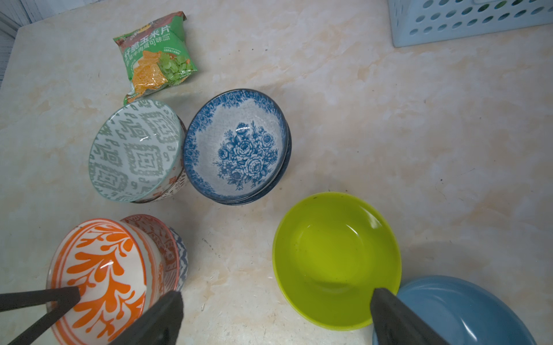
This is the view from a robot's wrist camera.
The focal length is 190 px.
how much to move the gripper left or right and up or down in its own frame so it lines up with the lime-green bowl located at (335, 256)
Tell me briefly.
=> Shift 7 centimeters right and 8 centimeters down.
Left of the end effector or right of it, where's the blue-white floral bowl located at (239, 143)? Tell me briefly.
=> Left for the blue-white floral bowl located at (239, 143).
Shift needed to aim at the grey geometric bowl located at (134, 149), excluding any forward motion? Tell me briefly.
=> Correction is 18 centimeters left and 1 centimeter up.
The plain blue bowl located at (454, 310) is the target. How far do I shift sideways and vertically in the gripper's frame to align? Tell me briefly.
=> Go 17 centimeters right and 9 centimeters down.
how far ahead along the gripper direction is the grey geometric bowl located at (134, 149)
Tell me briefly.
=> That'd be 18 centimeters.
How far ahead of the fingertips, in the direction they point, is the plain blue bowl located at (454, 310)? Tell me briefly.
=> I'd say 5 centimeters.
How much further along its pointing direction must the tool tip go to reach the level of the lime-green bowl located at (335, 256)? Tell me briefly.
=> Looks like 9 centimeters.
